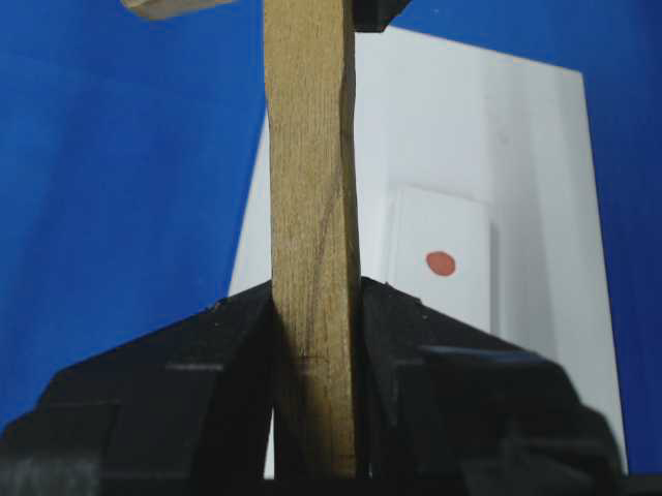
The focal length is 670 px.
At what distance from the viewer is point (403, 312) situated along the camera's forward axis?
0.377ft

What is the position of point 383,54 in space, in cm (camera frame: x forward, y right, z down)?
(47.0, 4.0, -14.3)

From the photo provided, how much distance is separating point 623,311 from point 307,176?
12.74 inches

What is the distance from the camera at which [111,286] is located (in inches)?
13.76

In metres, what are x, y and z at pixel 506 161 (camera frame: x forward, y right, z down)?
(0.441, 0.118, -0.064)

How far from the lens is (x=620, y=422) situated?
0.362 meters

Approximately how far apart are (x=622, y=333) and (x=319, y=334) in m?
0.317

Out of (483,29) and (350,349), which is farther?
(483,29)

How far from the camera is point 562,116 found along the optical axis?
471 mm

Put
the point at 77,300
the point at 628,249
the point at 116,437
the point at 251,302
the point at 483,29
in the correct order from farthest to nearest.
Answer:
the point at 483,29 > the point at 628,249 > the point at 77,300 > the point at 251,302 > the point at 116,437

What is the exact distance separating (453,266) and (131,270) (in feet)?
0.568

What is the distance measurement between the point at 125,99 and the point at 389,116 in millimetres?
167

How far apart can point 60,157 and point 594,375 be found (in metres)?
0.324

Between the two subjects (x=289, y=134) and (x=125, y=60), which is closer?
(x=289, y=134)

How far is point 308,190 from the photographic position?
0.135 metres

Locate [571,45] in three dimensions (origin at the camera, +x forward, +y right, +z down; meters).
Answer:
(0.511, 0.186, -0.162)

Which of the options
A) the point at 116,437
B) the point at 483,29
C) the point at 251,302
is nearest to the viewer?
the point at 116,437

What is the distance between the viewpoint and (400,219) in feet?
1.238

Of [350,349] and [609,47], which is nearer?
[350,349]

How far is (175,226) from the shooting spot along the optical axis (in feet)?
1.223

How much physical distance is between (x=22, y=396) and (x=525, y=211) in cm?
30.4

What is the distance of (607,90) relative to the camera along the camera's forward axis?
492 mm

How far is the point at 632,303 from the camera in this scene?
40.4 cm
